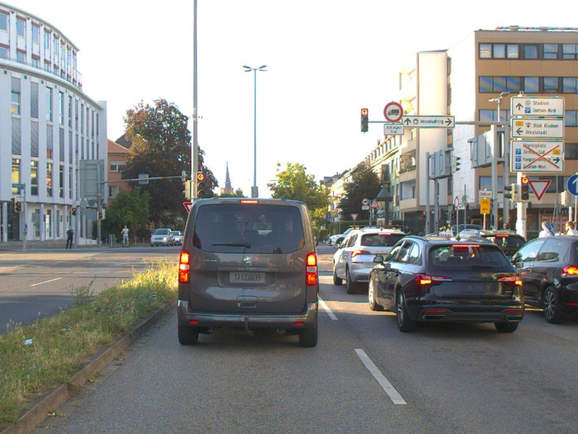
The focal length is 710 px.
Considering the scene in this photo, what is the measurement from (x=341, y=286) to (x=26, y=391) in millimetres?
14175

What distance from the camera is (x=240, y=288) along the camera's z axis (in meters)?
8.88

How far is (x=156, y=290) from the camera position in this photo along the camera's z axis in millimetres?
13995

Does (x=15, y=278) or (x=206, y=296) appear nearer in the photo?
(x=206, y=296)

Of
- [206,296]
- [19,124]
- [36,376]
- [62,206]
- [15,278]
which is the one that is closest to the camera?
[36,376]

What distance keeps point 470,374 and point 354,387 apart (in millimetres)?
1558

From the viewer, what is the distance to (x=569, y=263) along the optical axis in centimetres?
1213

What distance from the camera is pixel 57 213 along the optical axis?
72037 millimetres

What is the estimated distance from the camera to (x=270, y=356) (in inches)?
344

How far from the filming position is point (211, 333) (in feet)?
30.7

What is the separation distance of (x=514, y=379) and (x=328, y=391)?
208 cm

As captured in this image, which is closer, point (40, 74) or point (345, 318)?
point (345, 318)

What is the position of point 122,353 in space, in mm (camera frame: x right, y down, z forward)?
(-2017, 1581, 8590)

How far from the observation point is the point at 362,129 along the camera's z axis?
2604cm

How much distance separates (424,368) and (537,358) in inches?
67.0

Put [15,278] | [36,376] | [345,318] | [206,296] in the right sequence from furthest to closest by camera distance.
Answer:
[15,278] > [345,318] > [206,296] > [36,376]

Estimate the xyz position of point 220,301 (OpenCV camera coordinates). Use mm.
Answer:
(-856, 1008, 8861)

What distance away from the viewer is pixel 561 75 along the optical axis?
212 ft

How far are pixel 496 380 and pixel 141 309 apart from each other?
19.8 feet

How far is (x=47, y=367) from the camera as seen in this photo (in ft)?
22.0

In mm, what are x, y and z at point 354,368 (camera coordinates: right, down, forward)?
(736, 1617, 7967)

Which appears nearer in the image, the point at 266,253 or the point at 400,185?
the point at 266,253

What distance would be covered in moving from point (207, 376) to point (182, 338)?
212cm
